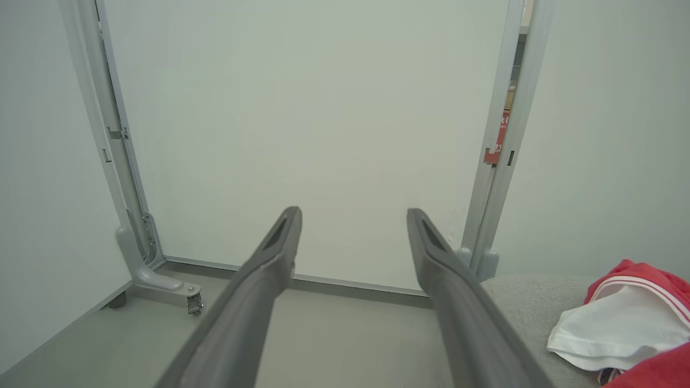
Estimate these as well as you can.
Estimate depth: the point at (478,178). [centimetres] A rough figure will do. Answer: That's 64 cm.
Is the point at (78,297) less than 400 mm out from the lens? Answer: No
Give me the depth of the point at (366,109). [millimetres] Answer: Close to 624 mm.
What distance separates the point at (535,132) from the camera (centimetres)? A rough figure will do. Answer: It's roughly 58 cm from the lens.
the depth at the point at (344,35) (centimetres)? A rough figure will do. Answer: Roughly 58 cm.
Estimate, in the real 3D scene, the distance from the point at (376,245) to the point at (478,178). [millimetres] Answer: It comes to 315 mm.
